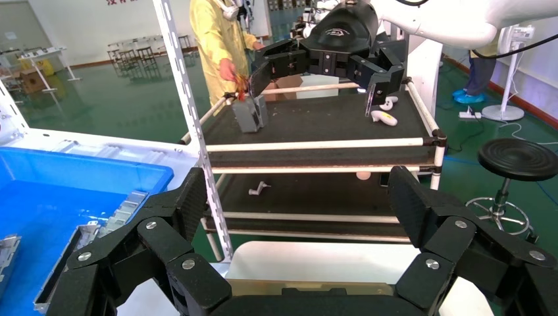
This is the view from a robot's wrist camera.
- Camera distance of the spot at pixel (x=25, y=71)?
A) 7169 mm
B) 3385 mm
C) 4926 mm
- C
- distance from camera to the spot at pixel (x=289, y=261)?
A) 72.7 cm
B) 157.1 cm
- A
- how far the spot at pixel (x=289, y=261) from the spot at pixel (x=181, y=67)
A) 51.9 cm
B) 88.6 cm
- A
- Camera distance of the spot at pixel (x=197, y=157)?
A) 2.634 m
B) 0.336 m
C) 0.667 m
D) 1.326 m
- C
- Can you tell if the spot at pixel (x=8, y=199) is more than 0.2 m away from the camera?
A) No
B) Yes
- B
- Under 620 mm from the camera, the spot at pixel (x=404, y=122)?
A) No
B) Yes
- A
